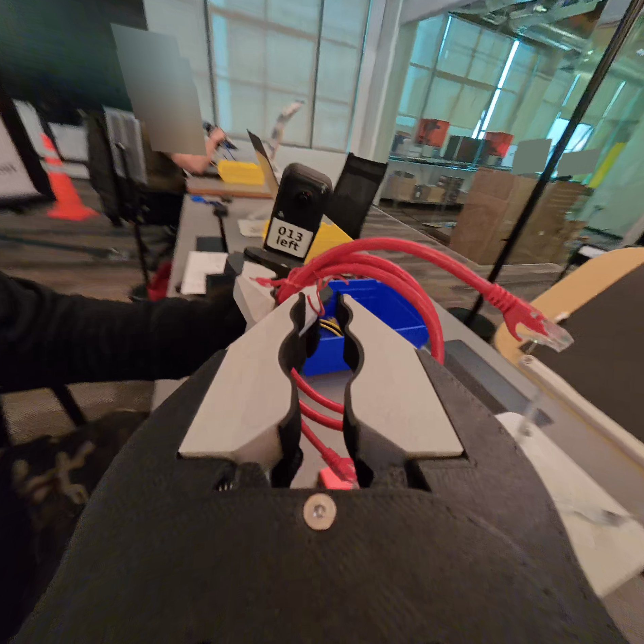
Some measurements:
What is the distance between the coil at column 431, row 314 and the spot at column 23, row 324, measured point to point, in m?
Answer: ~0.41m
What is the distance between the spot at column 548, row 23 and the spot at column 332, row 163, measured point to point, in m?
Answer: ~3.38m
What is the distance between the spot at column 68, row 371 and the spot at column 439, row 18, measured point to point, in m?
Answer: ~6.21m
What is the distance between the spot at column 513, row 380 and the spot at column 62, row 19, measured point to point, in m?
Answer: ~4.05m
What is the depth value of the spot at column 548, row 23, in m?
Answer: ~3.74m
